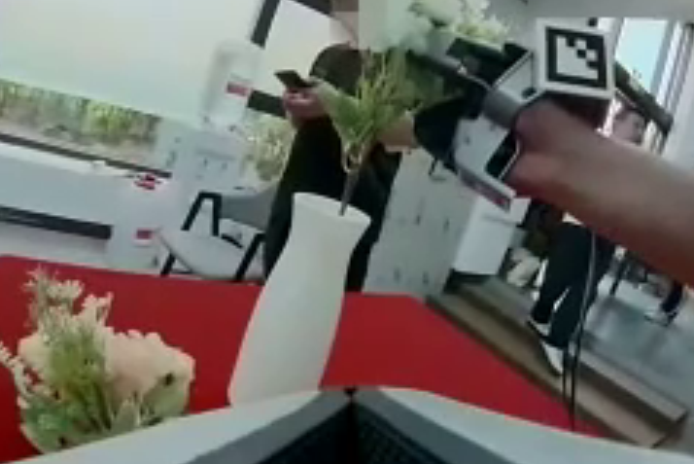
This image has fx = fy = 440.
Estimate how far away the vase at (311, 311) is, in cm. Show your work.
Physical size ≈ 8.5 cm
Opposite edges: (260, 295), (340, 321)
Apparent size = √((340 − 260)² + (321 − 295)²) = 84 px
Depth = focal length × physical size / apparent size = 440 × 8.5 / 84 = 44.5 cm
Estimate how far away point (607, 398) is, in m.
2.186
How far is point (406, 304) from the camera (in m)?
0.921
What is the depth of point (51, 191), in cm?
225.7
